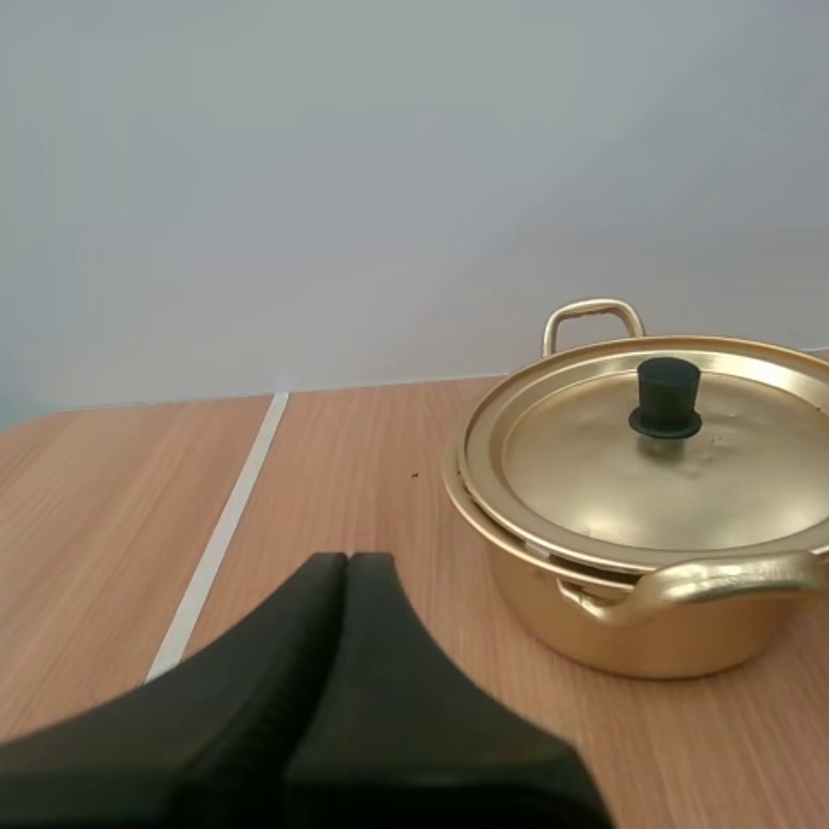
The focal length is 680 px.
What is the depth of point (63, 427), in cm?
49.5
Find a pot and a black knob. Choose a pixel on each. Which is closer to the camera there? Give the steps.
Pot: pixel (670, 520), depth ≈ 22.5 cm
Black knob: pixel (665, 394), depth ≈ 25.4 cm
Depths: 22.5 < 25.4
Answer: pot
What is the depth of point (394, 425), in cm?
44.7
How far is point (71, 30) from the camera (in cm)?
37.3
